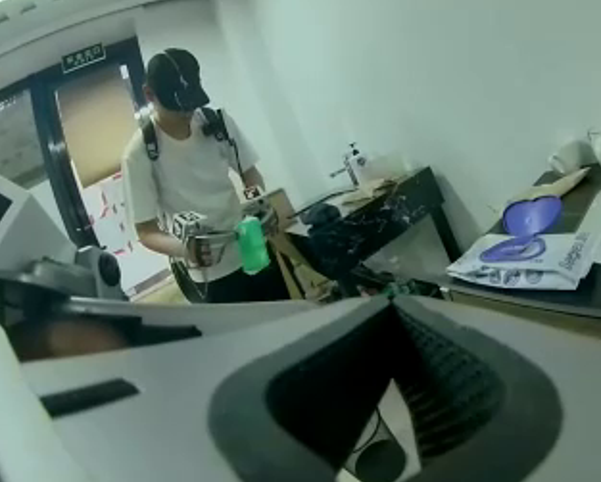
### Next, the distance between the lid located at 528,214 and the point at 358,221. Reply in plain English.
Just about 53 cm.

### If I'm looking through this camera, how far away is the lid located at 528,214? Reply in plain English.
37 cm, roughly.

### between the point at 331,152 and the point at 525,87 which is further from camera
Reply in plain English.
The point at 331,152 lies farther out.

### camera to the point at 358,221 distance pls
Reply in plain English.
86 cm.

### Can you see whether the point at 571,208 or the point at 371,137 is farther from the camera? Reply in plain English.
The more distant is the point at 371,137.

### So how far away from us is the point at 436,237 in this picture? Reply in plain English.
106 cm.

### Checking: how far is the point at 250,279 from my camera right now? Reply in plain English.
I'd say 112 cm.

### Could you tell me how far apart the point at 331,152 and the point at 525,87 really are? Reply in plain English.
About 122 cm, straight-line.

